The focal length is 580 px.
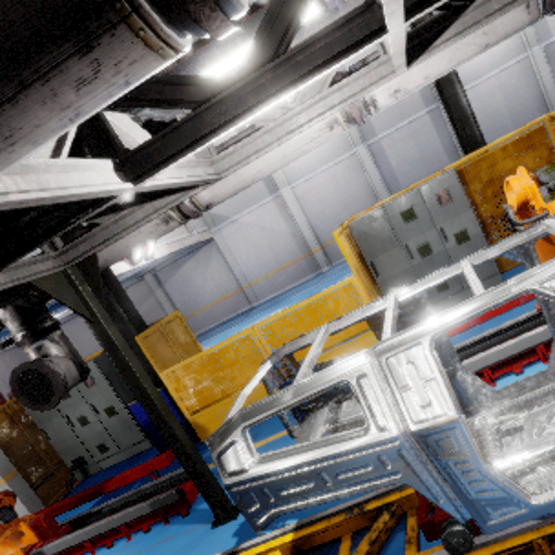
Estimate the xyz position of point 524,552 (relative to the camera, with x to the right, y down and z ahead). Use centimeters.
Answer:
(167, 185, 352)

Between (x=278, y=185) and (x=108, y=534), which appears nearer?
(x=108, y=534)

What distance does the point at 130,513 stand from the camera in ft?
25.8

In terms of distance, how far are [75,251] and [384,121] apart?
21961mm

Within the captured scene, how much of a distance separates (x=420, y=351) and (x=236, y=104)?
1980mm

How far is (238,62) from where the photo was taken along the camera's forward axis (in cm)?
461

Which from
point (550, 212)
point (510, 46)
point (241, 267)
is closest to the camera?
point (550, 212)

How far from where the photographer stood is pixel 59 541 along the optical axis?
27.1ft

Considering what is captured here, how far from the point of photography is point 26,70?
5.29ft

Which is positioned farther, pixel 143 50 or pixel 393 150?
pixel 393 150

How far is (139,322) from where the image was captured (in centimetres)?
1233

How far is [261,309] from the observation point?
26571 mm

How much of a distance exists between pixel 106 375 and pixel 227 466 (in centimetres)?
953

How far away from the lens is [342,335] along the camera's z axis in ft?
32.4

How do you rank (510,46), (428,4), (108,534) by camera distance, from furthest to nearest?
(510,46), (108,534), (428,4)

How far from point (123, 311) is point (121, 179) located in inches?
325

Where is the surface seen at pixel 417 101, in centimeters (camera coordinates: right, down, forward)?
(611, -729, 2616)

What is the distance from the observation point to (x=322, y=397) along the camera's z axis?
5.21 meters

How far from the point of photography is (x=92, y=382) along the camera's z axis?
1248 centimetres

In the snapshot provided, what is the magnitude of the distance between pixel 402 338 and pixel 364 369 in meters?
0.29

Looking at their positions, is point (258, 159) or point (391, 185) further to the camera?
point (391, 185)

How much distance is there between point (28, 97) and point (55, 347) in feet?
19.8

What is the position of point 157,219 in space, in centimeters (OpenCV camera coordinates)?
(-121, -54, 657)
